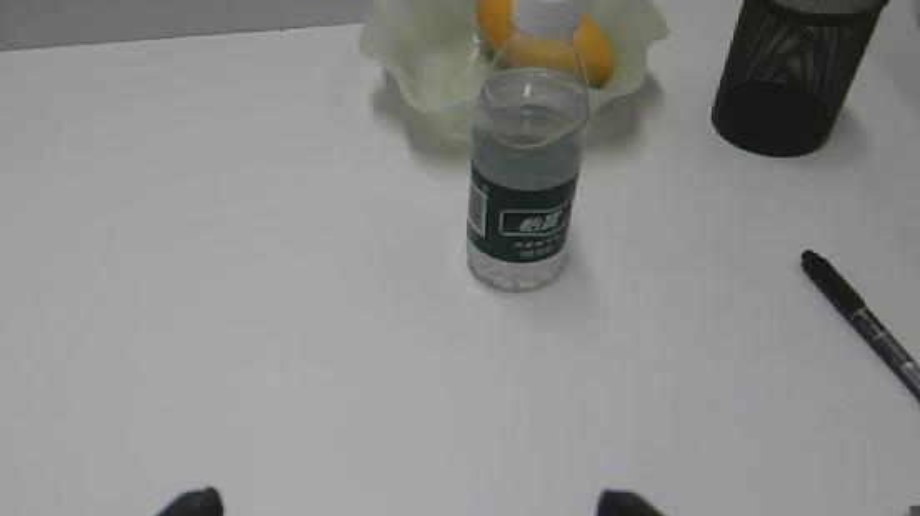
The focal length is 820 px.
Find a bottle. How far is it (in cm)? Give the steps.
Position in the image: (532, 105)
Edge pixels: (473, 122), (586, 136)
Size in pixels = sqrt((586 - 473)**2 + (136 - 122)**2) = 114 px
Real size ~ 5.6 cm
Depth = focal length * real size / size in pixels = 820 * 5.6 / 114 = 40.3 cm
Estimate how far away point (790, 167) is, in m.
0.54
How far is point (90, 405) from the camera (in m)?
0.43
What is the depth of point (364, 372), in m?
0.44
